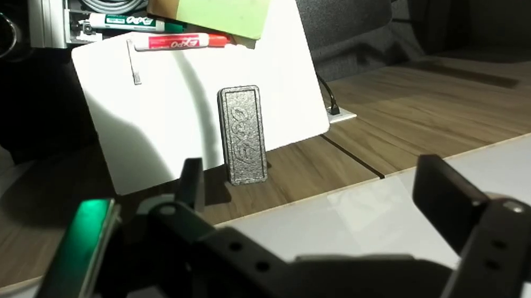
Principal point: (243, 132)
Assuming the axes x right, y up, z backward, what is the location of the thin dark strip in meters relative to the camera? (-0.139, 0.089, -0.499)
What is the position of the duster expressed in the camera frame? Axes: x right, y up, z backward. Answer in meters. (0.003, -0.006, -0.508)
